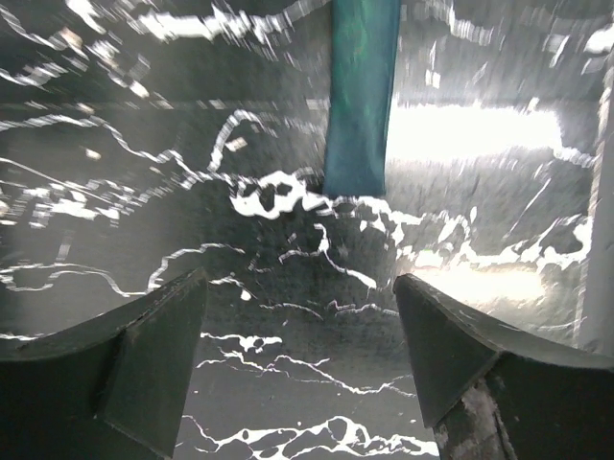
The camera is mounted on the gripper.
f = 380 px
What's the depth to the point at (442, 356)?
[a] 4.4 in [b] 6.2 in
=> [a]
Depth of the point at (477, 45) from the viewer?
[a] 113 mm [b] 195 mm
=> [b]
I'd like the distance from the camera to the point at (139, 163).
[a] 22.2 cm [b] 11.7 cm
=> [a]
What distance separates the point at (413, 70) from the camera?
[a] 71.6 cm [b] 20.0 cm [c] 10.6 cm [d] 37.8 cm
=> [b]
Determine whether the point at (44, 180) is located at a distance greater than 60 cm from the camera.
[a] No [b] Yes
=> [a]
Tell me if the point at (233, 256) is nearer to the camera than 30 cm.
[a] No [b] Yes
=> [b]
